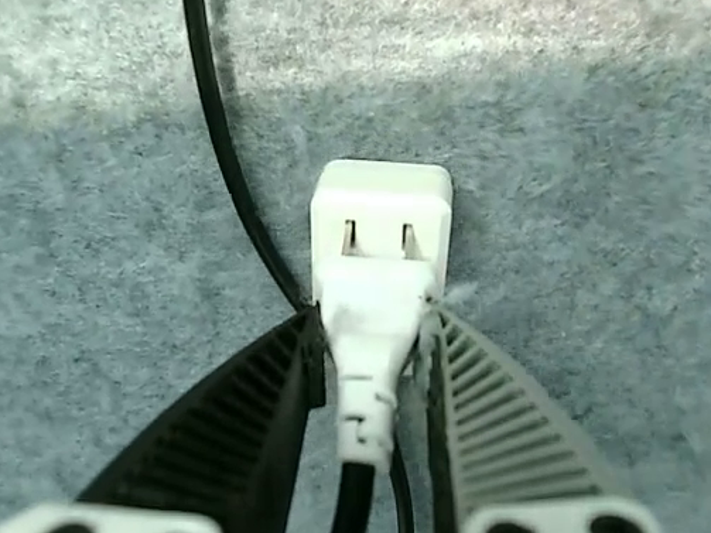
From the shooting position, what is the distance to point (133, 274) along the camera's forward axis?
0.665 ft

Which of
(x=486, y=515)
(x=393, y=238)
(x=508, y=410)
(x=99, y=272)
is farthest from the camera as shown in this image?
(x=99, y=272)

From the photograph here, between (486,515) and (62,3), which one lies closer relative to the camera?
(486,515)

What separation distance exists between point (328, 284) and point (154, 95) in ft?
0.253

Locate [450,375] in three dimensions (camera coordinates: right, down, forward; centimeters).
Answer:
(1.6, 1.9, 10.9)

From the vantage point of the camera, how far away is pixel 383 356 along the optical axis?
0.123 metres

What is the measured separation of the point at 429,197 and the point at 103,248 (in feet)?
0.352

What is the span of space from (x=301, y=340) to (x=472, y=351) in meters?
0.033

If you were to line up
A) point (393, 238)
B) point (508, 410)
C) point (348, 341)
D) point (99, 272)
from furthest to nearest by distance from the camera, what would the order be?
point (99, 272)
point (393, 238)
point (348, 341)
point (508, 410)

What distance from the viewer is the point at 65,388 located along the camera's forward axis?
232 mm

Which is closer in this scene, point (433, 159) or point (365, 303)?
point (365, 303)

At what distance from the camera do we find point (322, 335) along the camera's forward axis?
13.0cm

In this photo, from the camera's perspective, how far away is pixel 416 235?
15.2 cm

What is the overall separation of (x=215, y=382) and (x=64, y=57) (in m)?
0.111

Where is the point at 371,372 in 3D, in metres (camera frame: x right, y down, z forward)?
(0.003, 0.020, 0.120)

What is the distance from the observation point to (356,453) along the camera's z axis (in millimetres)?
115

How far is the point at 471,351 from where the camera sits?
11.5cm

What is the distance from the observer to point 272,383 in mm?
112

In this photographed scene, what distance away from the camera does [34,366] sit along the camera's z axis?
22.9cm

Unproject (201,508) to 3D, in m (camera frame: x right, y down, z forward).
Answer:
(-0.020, 0.031, 0.084)

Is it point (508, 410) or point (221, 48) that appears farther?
point (221, 48)

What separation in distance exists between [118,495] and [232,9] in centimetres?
12.0
